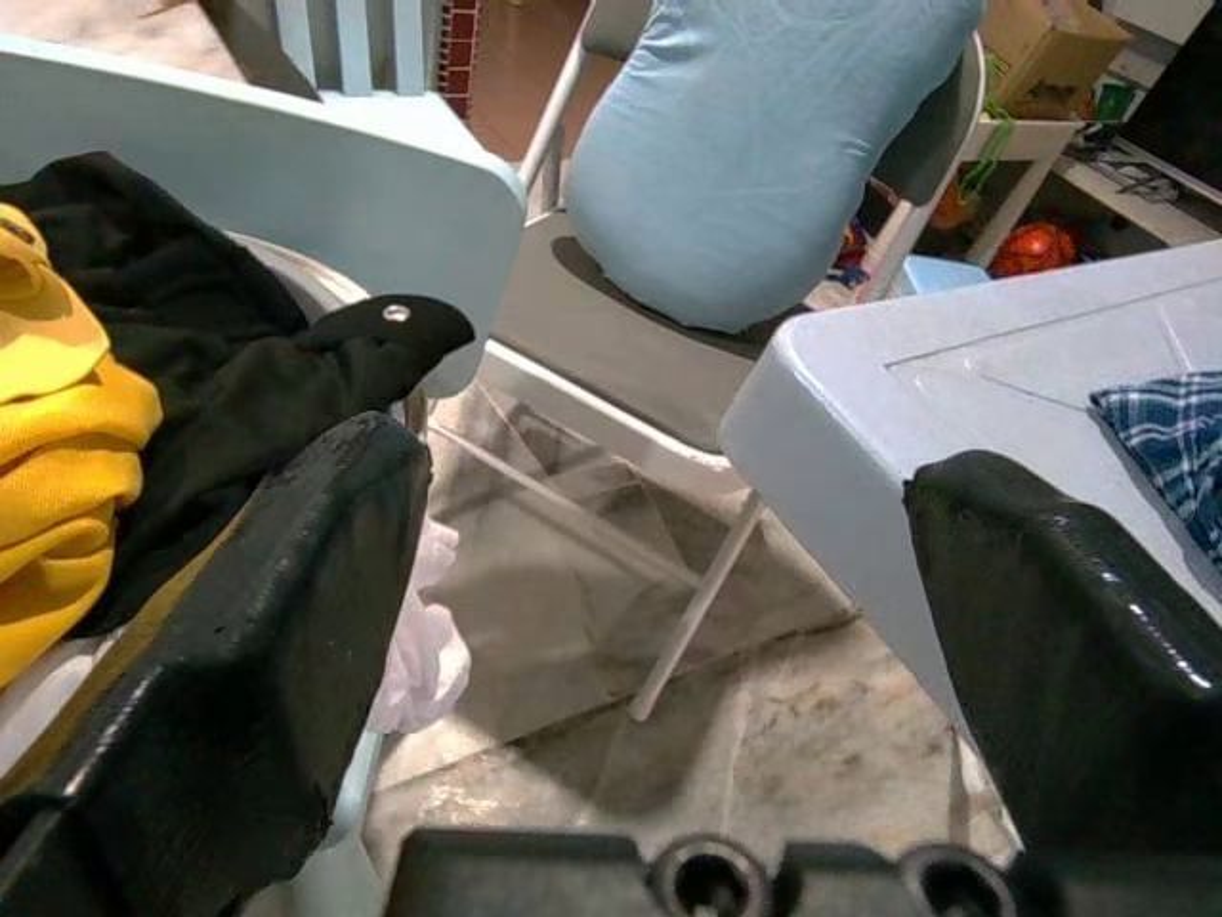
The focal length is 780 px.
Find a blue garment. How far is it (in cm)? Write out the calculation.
Location: (728, 153)
Edges: (640, 44), (863, 183)
Span in the image = sqrt((863 - 640)**2 + (183 - 44)**2) = 263 px
True span ~ 26.9 cm
Distance from the camera = focal length * true span / span in the image = 780 * 26.9 / 263 = 79.8 cm
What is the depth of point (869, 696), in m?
1.040
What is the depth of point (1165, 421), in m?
0.229
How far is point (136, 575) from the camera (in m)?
0.264
